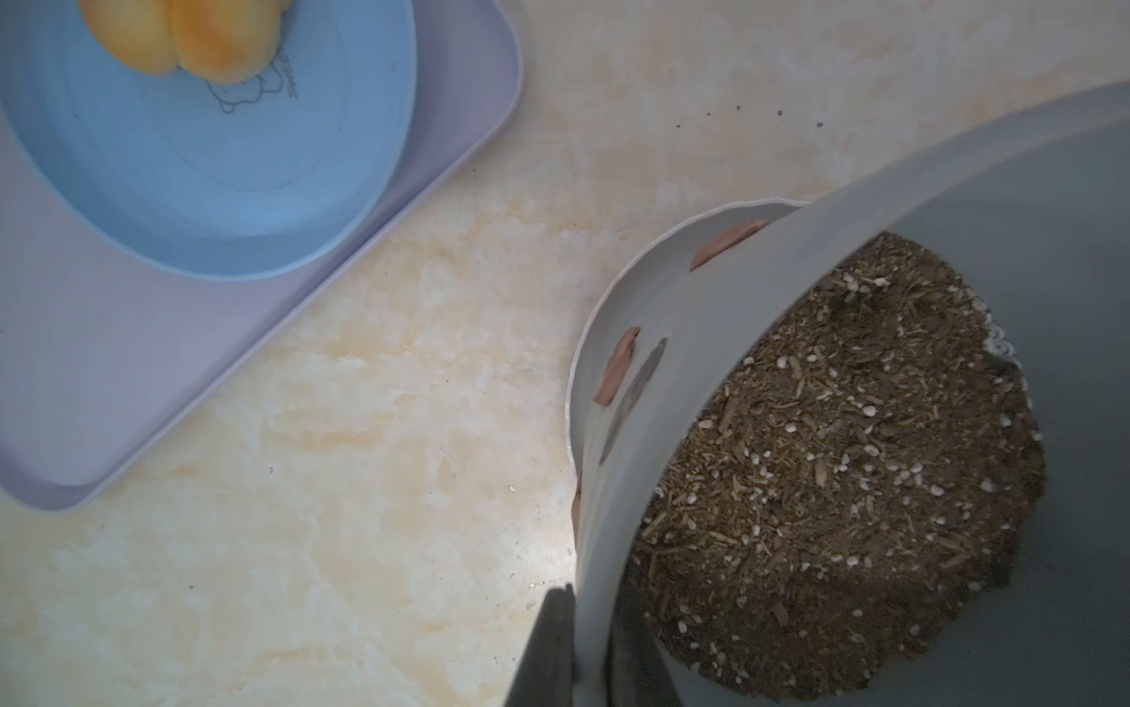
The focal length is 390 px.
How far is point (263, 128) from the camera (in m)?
0.202
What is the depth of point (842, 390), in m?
0.131
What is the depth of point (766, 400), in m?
0.132
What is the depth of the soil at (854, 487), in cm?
12.6
